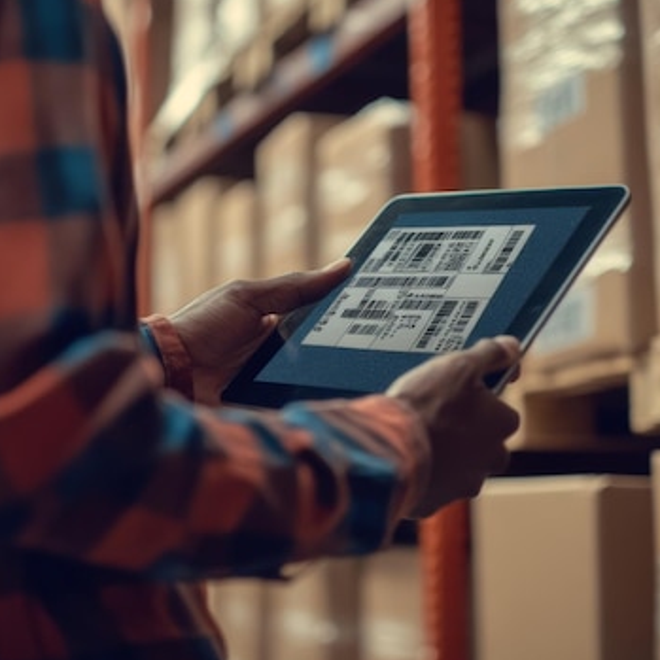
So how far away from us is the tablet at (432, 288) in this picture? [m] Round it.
1.14 meters
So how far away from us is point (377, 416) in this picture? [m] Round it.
0.98 meters
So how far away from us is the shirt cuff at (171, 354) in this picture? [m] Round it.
1.21 meters
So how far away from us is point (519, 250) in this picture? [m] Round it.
1.12 meters
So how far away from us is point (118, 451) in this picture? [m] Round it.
0.88 meters
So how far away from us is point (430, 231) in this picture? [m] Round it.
1.19 meters
